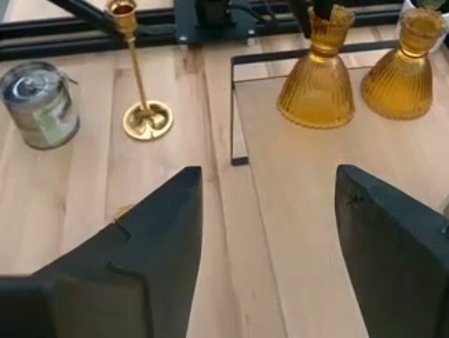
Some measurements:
**What is the fingertip distance to the amber holder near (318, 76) in cm? Format: JSON**
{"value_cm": 30.3}

